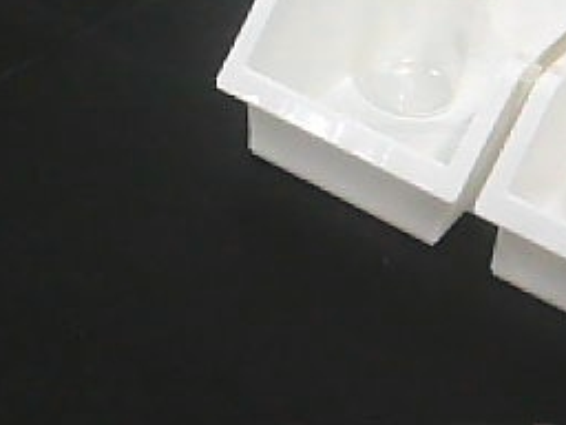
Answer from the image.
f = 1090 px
Going by depth from the camera, is pixel (x=164, y=40) the nearer one relative to pixel (x=301, y=49)?
Answer:
No.
What's the depth of pixel (x=118, y=255) in this frame, in millimetres?
Answer:
It's 578 millimetres away.
i need the depth for pixel (x=63, y=364)
(Unit: millimetres)
Answer:
The depth is 519 millimetres.
Is pixel (x=14, y=324) in excess of 700 millimetres from the lens?
Answer:
No.
Tell me the distance between the camera and pixel (x=237, y=379). (Unit: millimetres)
Answer:
It's about 521 millimetres away.
In the actual world, pixel (x=237, y=379) is how far from pixel (x=304, y=111), in millimetres?
Answer:
Close to 153 millimetres.
Could you estimate how far pixel (x=304, y=111) is from the camera, in millimetres?
Answer:
589 millimetres.
